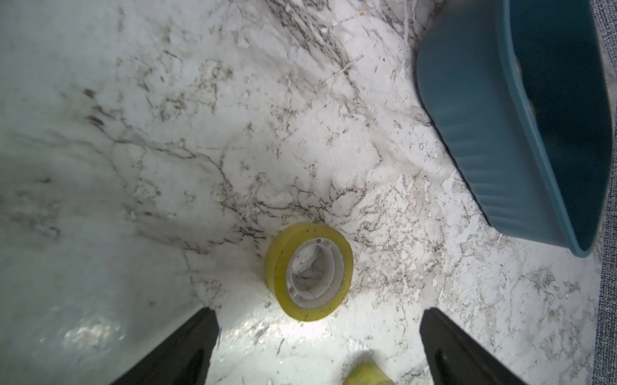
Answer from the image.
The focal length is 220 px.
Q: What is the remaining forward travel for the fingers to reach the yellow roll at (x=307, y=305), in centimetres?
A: 1.5 cm.
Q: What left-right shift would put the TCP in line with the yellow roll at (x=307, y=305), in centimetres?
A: Left by 0.4 cm.
